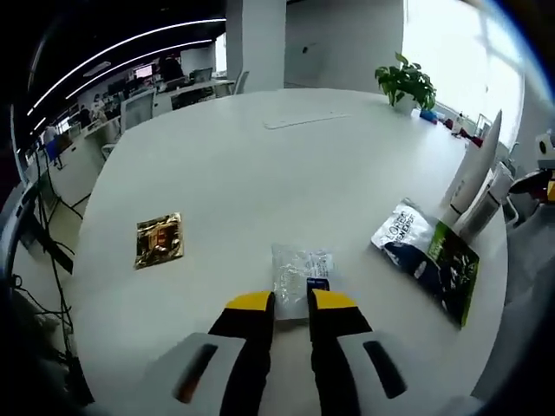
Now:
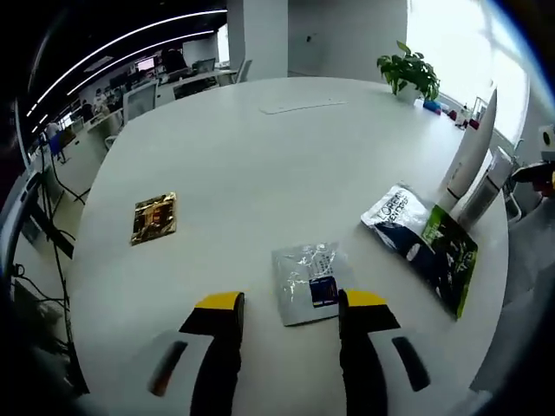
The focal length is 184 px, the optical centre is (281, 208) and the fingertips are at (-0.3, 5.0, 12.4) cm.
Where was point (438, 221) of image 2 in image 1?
[442, 237]
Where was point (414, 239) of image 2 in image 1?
[420, 257]
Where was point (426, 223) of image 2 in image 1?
[431, 239]
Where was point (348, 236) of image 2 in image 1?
[358, 258]
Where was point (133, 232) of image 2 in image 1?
[137, 255]
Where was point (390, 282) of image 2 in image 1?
[398, 300]
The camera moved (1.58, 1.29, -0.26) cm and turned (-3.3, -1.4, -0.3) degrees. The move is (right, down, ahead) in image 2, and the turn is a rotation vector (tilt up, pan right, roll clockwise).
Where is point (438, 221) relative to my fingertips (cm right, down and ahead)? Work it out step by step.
In image 1: (442, 237)
Lens distortion: too large to triangulate
Depth ≈ 16.5 cm
Right of the camera ≈ 19.5 cm
Down from the camera ≈ 1.7 cm
From the fingertips = (right, down, depth) - fingertips = (19.5, 1.7, 16.5) - (-0.3, 5.0, 12.4) = (19.8, -3.3, 4.1) cm
Between the fingers? no
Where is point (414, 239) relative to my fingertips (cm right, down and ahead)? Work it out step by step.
In image 1: (420, 257)
Lens distortion: too large to triangulate
Depth ≈ 15.1 cm
Right of the camera ≈ 13.7 cm
Down from the camera ≈ 3.3 cm
From the fingertips = (right, down, depth) - fingertips = (13.7, 3.3, 15.1) - (-0.3, 5.0, 12.4) = (14.0, -1.7, 2.7) cm
Between the fingers? no
